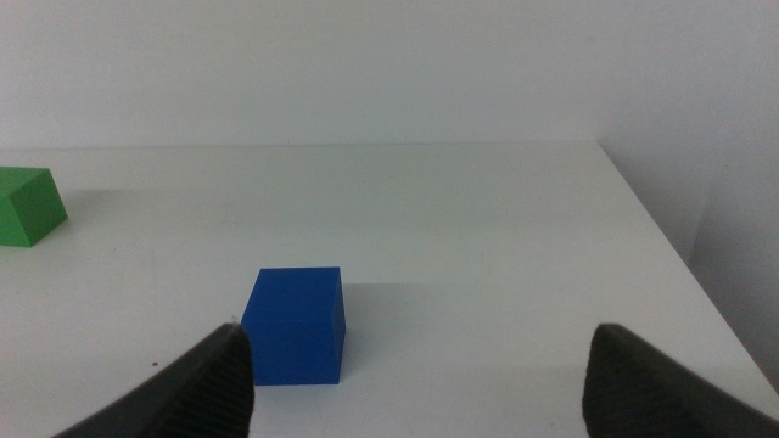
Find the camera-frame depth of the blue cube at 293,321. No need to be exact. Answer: 11 in
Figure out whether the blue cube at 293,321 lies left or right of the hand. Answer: Left
